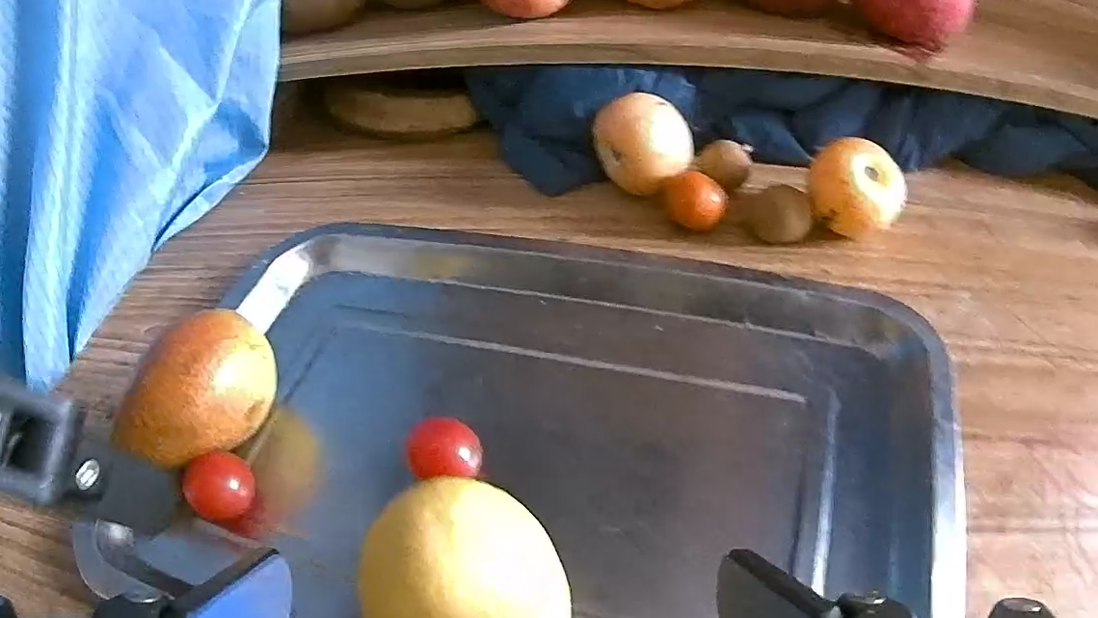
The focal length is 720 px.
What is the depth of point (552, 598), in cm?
17.4
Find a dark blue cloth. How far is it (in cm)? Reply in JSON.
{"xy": [784, 117], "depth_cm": 34.9}
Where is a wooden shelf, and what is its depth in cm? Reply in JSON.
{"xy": [687, 40], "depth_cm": 32.8}
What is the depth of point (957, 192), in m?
0.325
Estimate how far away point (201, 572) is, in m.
0.238
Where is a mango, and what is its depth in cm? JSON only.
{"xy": [198, 387], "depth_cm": 23.7}
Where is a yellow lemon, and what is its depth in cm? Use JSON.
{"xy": [466, 589], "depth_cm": 16.6}
